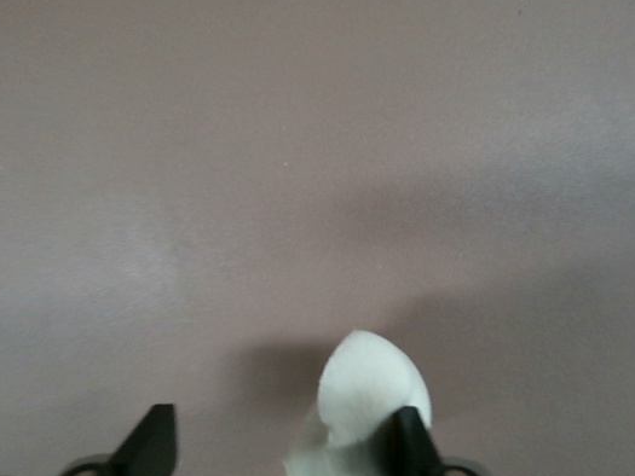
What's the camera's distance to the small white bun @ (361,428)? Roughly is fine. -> 15 cm
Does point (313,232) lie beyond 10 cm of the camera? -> yes
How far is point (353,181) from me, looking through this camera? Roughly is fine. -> 22 cm
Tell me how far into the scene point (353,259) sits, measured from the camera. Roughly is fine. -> 22 cm
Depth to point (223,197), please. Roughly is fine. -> 22 cm
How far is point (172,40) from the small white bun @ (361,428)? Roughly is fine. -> 19 cm
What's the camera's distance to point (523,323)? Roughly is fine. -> 22 cm
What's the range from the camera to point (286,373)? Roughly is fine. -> 22 cm
